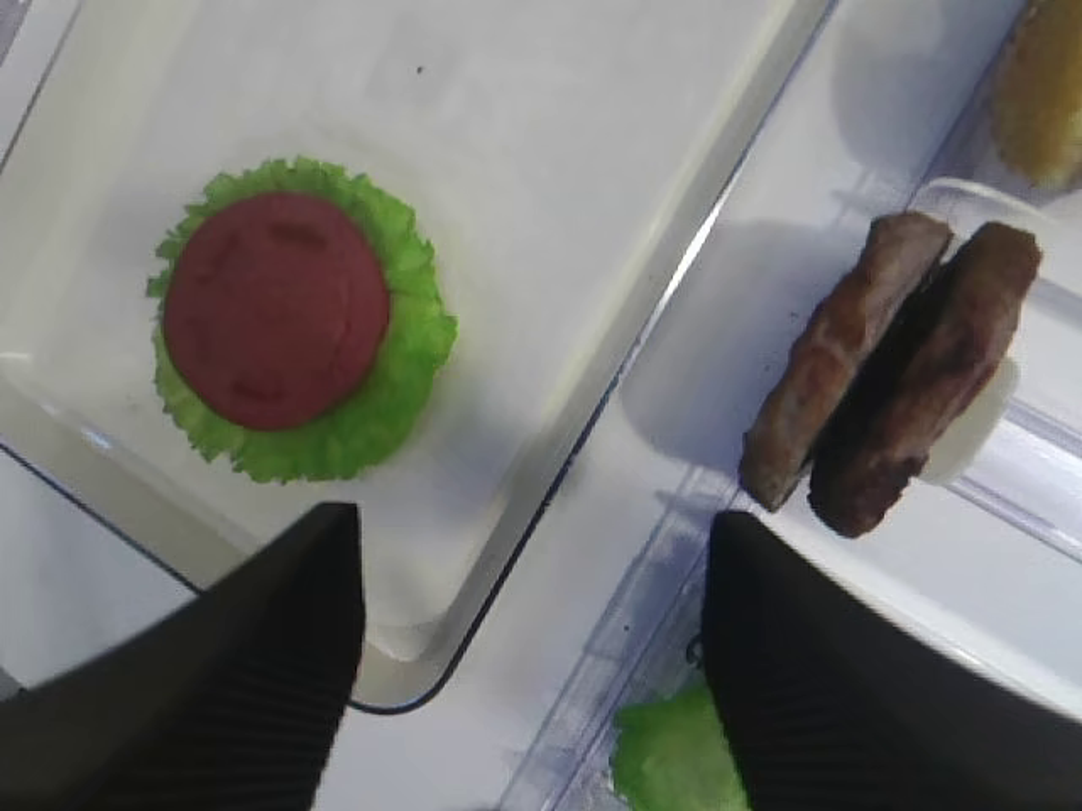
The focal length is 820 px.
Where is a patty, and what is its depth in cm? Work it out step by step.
Position in the image: (276, 316)
Edge pixels: (178, 368), (372, 251)
Apparent size = √((372 - 178)² + (368 - 251)²) = 227 px
Actual size ≈ 8.3 cm
Depth = focal length × actual size / apparent size = 820 × 8.3 / 227 = 30.0 cm
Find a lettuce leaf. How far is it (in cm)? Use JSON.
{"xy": [369, 426], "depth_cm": 29.2}
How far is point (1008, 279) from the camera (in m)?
0.189
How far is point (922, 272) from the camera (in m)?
0.194
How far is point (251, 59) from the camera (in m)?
0.327
